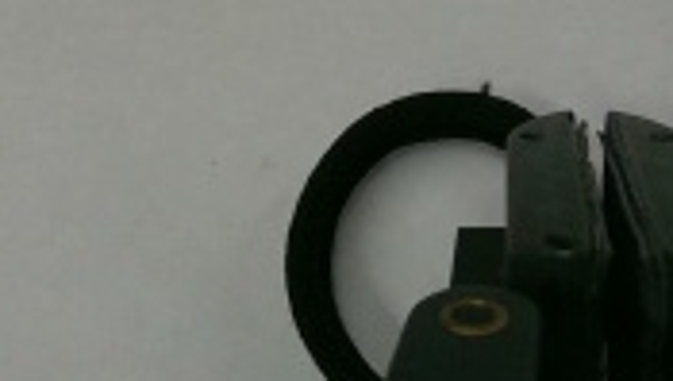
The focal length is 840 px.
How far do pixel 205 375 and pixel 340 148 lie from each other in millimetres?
37

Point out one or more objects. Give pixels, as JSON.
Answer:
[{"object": "thin black ring", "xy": [340, 225]}]

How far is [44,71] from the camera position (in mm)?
159

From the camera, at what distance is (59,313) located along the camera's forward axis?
0.457ft

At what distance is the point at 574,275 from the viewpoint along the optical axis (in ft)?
0.243

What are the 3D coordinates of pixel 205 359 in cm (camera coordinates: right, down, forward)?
(-1.8, 2.4, 12.8)

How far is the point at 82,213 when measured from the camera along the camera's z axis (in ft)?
0.474

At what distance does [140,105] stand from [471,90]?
2.23 inches

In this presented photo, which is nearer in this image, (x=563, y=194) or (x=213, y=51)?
(x=563, y=194)

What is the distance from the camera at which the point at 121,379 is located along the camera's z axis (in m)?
0.132

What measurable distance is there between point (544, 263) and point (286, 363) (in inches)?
2.13

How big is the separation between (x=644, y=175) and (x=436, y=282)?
0.113 feet

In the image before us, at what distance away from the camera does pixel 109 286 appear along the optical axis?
0.138 metres

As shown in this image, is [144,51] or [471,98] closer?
[471,98]

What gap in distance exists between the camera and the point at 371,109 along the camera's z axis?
0.132 metres

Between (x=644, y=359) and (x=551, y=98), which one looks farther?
(x=551, y=98)

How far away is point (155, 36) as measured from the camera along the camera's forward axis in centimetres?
15.3

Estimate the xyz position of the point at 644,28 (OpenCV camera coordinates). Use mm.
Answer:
(47, -25, 120)
